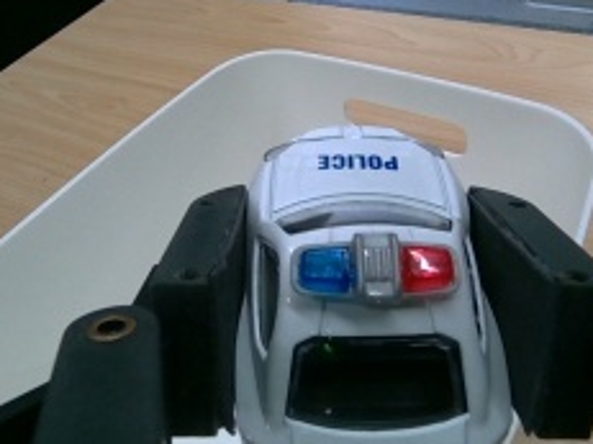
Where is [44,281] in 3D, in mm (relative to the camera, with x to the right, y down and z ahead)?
(-113, 26, 255)

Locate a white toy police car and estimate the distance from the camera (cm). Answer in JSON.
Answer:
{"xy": [363, 278], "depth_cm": 7.7}

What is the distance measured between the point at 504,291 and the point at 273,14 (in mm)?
507

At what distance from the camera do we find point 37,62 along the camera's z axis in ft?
1.812

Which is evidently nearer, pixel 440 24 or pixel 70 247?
pixel 70 247

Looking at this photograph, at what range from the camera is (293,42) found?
496 mm

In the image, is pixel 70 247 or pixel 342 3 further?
pixel 342 3

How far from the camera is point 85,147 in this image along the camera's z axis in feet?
1.434

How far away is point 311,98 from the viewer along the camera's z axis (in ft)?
1.024

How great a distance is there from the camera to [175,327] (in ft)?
0.238

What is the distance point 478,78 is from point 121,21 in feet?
1.245

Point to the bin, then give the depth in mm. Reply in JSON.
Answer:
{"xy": [152, 201], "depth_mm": 293}

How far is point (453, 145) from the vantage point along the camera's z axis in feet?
1.217

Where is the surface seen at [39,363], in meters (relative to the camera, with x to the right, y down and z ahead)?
(-0.119, 0.065, 0.264)

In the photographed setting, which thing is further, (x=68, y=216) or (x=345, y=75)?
(x=345, y=75)

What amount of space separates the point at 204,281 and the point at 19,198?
0.386 meters

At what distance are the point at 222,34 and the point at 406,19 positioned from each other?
0.174 m

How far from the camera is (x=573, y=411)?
7.6 centimetres

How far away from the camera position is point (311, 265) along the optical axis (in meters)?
0.080
